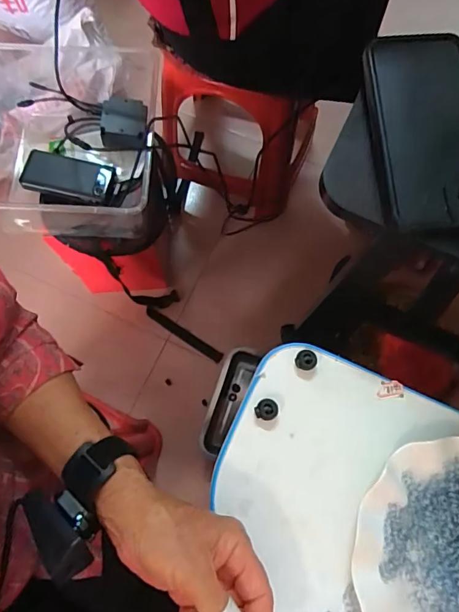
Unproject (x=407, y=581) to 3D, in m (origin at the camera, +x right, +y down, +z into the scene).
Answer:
(0.134, 0.208, 0.352)

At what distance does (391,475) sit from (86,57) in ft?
3.695

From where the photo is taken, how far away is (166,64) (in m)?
0.776

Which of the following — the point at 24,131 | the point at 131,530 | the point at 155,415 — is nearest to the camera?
the point at 131,530

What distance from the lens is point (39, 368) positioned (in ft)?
1.225

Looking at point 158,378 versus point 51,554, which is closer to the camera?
point 51,554

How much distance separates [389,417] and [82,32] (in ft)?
3.919

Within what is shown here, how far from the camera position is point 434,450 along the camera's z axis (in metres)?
0.364

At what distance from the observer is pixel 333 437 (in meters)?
0.387

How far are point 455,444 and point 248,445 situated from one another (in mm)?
165

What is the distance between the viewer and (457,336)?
0.524 metres

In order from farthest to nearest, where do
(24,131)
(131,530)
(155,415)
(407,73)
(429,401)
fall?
(24,131) → (155,415) → (429,401) → (407,73) → (131,530)

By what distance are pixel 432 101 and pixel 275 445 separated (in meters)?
0.304

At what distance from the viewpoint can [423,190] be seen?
32.8 cm

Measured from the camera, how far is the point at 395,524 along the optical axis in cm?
35.7

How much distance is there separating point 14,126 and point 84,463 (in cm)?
106.5

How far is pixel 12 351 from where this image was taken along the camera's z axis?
1.226 feet

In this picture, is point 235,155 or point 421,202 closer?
point 421,202

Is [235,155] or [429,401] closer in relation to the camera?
[429,401]

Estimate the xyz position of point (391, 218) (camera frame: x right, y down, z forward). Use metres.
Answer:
(0.116, -0.063, 0.320)

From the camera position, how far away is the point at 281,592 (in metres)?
0.355

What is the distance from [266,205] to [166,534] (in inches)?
33.28

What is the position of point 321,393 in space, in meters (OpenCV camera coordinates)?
(0.080, 0.076, 0.395)
